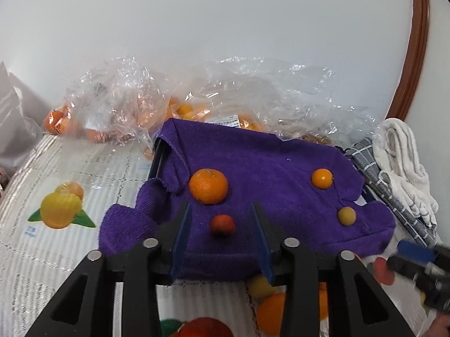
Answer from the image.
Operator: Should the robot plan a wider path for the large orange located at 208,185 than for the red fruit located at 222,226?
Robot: Yes
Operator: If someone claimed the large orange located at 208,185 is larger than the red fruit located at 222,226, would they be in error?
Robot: No
